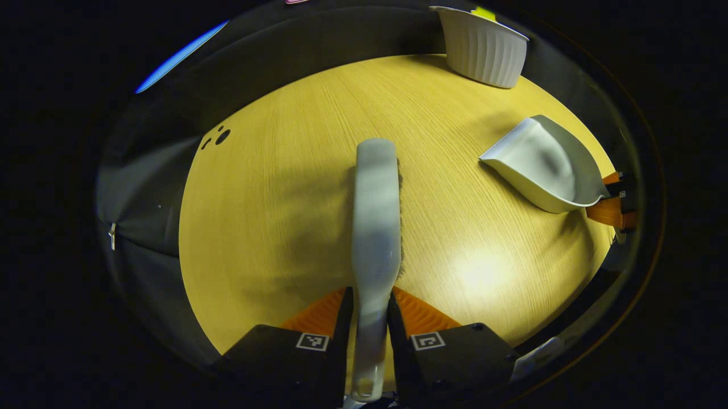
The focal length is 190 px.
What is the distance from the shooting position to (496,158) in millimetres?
190

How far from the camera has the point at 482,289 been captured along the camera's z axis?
0.145 metres

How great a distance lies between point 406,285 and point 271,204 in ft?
0.670

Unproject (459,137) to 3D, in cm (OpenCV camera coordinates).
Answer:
(13.9, -11.6, 21.9)

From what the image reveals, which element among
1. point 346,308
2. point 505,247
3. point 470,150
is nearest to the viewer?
point 346,308

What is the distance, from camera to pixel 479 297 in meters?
0.142

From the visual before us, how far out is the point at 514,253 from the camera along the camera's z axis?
0.151 meters

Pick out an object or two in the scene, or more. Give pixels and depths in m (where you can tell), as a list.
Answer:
- broom [375,216]
- counter [273,216]: 0.220 m

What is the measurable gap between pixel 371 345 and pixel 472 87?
503 millimetres

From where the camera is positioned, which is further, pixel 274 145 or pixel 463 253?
pixel 274 145

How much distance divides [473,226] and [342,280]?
0.157 m

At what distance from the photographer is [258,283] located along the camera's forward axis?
7.39 inches

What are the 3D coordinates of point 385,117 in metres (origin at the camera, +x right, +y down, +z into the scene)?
(0.034, -0.166, 0.258)

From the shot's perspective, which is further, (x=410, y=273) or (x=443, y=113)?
(x=443, y=113)

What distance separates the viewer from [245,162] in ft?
0.908

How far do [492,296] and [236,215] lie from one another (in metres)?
0.367

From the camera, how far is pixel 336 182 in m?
0.221

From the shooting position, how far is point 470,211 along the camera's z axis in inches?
7.16
